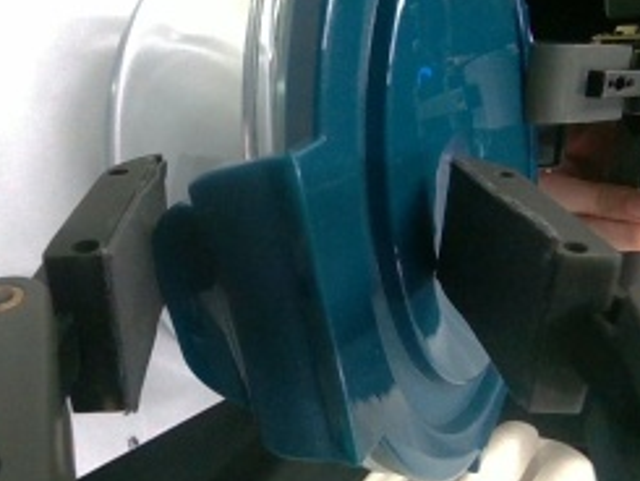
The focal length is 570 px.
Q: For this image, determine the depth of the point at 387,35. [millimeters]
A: 98 mm
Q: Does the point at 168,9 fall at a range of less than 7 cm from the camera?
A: no
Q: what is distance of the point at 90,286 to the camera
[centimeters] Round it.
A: 7 cm
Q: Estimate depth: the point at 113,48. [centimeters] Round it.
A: 15 cm
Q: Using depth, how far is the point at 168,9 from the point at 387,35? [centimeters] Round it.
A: 9 cm
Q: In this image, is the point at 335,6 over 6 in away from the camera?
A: no
